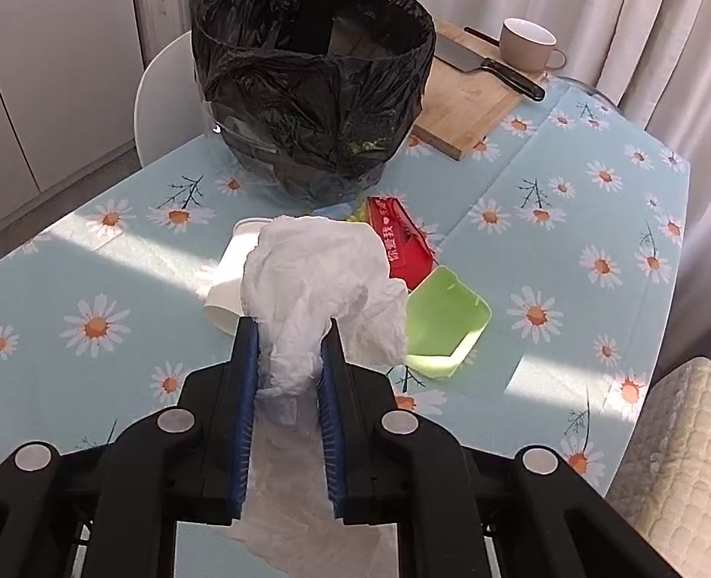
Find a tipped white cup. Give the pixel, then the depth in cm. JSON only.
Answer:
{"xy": [227, 282], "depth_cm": 36.6}

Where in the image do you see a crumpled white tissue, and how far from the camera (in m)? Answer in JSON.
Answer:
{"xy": [316, 271], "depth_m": 0.123}

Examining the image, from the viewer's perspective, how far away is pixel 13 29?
2.786 feet

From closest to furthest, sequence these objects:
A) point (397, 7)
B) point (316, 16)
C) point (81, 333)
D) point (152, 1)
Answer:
point (81, 333)
point (397, 7)
point (316, 16)
point (152, 1)

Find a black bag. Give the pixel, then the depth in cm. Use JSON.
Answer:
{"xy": [316, 90], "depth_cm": 34.1}

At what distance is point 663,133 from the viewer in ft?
2.97

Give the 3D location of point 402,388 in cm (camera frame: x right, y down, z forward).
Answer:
(4.1, 8.5, 39.1)

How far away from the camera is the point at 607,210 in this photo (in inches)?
22.28

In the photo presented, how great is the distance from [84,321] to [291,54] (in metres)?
0.30

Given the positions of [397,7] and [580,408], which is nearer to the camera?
[580,408]

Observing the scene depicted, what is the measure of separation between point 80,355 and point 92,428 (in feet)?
0.23

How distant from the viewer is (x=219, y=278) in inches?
14.88

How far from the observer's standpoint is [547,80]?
754 millimetres

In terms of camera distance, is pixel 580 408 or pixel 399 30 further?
pixel 399 30

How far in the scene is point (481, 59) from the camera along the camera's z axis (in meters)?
0.70

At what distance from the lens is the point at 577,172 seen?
0.60m

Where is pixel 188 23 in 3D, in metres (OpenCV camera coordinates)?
(-0.486, -0.787, 1.160)

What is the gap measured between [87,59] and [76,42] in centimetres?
7.7

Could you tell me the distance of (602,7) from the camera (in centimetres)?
79.7

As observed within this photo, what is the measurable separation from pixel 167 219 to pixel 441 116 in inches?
15.06

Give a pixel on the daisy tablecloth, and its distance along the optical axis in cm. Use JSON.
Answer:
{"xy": [105, 324], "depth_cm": 37.6}

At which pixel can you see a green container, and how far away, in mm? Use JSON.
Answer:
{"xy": [444, 324], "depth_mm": 417}

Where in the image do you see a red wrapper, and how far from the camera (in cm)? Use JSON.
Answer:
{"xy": [399, 241], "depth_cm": 43.9}
